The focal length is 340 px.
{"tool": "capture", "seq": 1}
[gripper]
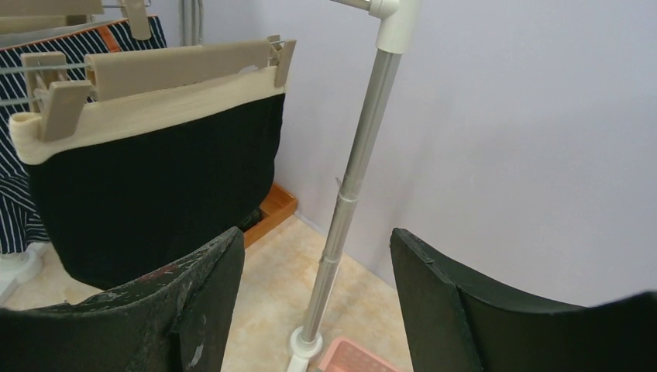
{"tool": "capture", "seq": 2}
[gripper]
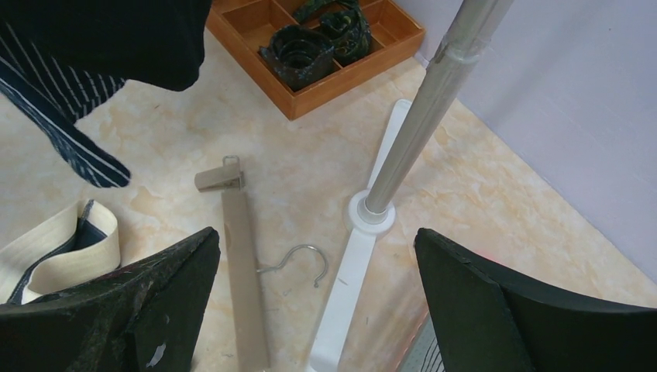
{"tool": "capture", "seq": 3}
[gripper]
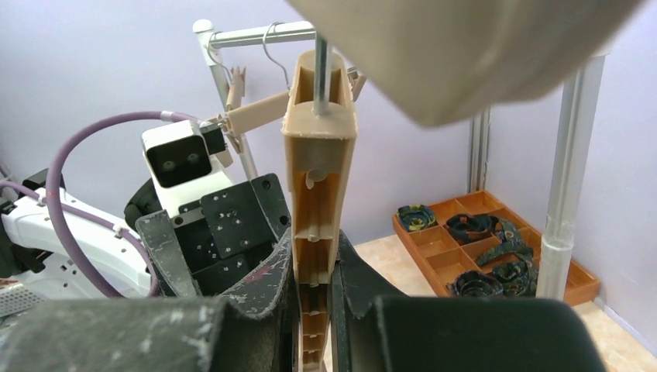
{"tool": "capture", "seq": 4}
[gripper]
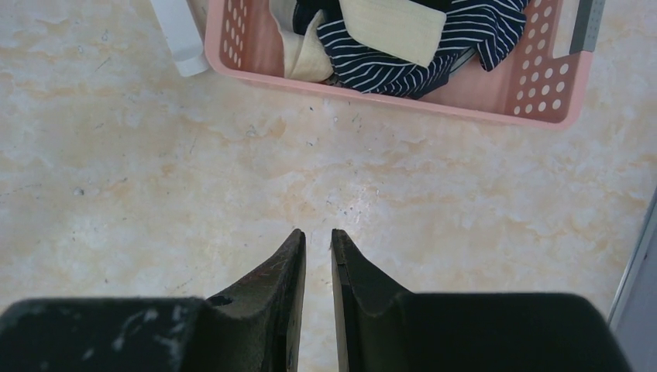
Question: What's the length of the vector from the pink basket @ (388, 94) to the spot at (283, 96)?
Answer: ~11.1cm

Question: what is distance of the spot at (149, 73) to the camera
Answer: Maybe 30.9cm.

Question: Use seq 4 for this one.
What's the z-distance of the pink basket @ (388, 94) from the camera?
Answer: The camera is 26.3cm from the pink basket @ (388, 94).

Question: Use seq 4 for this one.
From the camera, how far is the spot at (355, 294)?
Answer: The camera is 7.6cm from the spot at (355, 294).

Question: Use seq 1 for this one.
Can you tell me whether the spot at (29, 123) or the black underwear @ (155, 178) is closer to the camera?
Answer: The spot at (29, 123), it seems.

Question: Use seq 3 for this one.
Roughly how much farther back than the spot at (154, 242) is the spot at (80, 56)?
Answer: About 36.4cm.

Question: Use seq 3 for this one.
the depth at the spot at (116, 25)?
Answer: It's about 57.8cm away.

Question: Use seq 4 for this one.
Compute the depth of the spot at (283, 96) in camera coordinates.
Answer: Close to 32.4cm.

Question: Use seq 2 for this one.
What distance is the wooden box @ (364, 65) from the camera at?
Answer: Its depth is about 47.4cm.

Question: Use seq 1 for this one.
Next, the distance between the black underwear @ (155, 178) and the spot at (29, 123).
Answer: About 10.7cm, straight-line.

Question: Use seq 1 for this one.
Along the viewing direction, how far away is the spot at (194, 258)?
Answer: Looks like 10.4cm.

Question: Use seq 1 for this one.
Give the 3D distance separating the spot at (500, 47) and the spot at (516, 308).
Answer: Estimated: 47.8cm.

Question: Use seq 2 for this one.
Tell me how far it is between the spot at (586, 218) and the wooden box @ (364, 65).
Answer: About 38.3cm apart.

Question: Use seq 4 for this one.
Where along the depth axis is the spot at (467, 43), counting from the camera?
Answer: 24.2cm from the camera.

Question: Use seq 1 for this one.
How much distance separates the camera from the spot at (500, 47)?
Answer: Estimated at 44.5cm.

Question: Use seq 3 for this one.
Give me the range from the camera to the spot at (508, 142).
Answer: Somewhere near 75.2cm.

